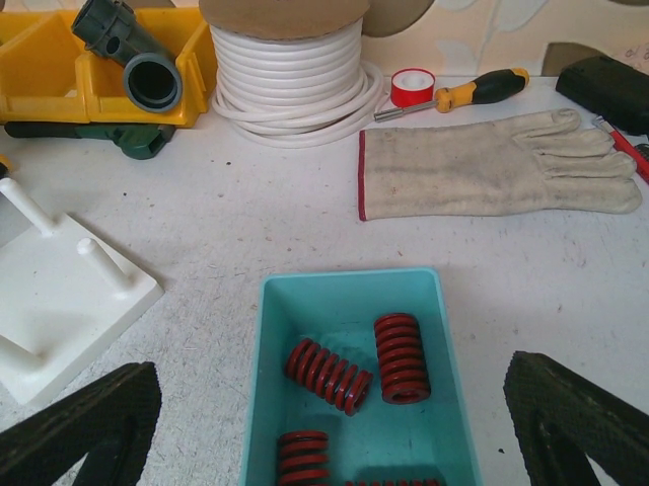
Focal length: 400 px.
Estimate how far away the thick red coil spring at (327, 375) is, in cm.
24.5
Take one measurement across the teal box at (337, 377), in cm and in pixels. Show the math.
Actual size ≈ 10.6 cm
Endpoints: (254, 377), (458, 377)
Size in the image = 458 − 254 = 204 px
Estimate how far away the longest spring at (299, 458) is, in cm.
22.9
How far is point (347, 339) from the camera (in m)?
0.286
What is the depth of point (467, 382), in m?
0.262
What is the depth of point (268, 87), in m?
0.395
